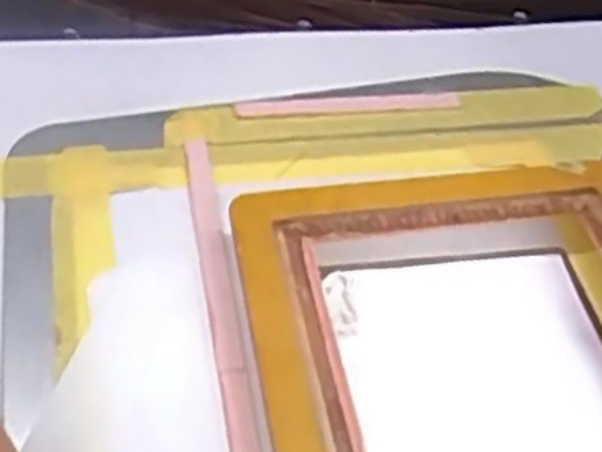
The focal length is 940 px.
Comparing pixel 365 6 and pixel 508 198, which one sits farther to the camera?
pixel 365 6

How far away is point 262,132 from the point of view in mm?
428

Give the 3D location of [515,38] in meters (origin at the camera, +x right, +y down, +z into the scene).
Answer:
(0.117, -0.103, 0.519)

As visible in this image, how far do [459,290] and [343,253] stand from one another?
4.9 centimetres

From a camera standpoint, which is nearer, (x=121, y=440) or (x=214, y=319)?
(x=121, y=440)

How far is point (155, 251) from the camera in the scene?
372 millimetres

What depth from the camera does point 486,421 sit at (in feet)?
1.224

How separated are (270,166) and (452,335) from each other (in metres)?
0.108

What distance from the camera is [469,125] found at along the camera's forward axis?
0.445 m

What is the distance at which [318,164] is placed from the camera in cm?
42.5

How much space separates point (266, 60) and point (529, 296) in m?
0.176

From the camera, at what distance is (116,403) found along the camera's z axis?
12.82 inches

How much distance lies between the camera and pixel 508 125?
1.476 ft

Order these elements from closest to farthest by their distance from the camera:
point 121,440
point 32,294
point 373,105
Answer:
point 121,440, point 32,294, point 373,105

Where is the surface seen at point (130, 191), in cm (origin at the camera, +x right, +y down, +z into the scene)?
(-7.2, -1.5, 39.1)

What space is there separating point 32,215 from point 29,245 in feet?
0.060

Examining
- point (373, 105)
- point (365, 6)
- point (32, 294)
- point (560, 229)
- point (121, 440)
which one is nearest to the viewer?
point (121, 440)

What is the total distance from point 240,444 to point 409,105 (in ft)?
0.652

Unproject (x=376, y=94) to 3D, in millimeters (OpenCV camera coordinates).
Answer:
(36, -63, 451)

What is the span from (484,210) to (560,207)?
0.032 metres

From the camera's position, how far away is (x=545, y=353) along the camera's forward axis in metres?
0.363

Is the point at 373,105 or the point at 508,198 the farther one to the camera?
the point at 373,105

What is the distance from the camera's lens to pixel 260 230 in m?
0.366
